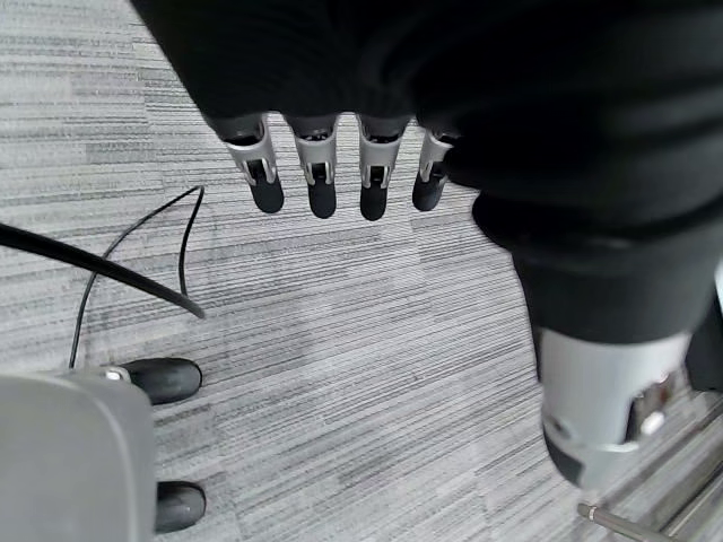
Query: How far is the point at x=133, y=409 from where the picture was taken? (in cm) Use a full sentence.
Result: Measured from the camera, the point at x=133, y=409 is 29 centimeters away.
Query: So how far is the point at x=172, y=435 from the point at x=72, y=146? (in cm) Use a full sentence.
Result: In the real scene, the point at x=172, y=435 and the point at x=72, y=146 are separated by 47 centimeters, point to point.
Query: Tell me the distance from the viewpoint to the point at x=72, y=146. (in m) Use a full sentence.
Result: The point at x=72, y=146 is at a depth of 0.54 meters.
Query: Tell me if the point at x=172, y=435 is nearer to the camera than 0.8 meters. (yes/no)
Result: Yes
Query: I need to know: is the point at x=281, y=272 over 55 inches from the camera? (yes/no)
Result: No
